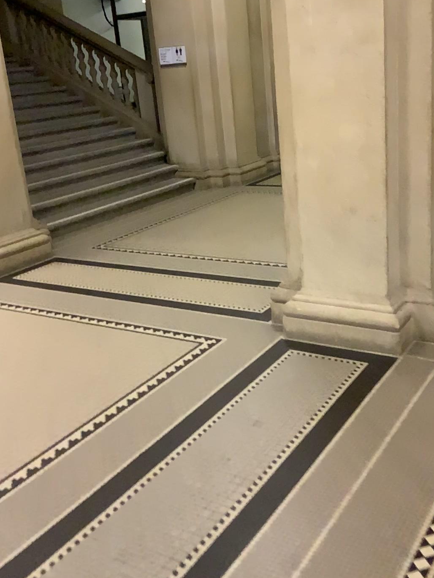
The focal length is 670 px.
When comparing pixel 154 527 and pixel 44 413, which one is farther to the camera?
pixel 44 413

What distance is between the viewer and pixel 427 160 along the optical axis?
360cm

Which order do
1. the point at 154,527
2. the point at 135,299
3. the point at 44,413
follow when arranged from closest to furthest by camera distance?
the point at 154,527, the point at 44,413, the point at 135,299

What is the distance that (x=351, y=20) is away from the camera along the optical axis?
10.7ft

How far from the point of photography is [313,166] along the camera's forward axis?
361 cm

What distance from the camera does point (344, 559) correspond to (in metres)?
2.22

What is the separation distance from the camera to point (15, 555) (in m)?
2.40

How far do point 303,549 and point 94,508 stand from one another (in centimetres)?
83

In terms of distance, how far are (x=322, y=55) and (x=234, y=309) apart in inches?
71.7

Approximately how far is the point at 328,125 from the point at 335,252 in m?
0.70

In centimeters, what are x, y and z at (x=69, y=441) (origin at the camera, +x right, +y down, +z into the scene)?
(-67, 69, 310)

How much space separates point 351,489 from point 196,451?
0.70m

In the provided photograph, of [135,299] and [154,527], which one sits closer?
[154,527]

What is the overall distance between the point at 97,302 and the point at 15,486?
2151 mm

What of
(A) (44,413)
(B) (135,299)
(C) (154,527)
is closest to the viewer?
(C) (154,527)

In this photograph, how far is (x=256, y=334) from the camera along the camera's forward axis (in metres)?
4.12

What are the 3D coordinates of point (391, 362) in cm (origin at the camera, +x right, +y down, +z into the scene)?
(92, 39, 352)

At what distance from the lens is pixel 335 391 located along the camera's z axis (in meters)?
3.29

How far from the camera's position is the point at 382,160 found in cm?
350

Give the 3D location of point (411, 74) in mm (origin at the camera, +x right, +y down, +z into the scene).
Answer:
(999, -1102, 3371)

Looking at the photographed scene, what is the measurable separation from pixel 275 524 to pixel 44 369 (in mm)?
1921

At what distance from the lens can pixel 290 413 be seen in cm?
314
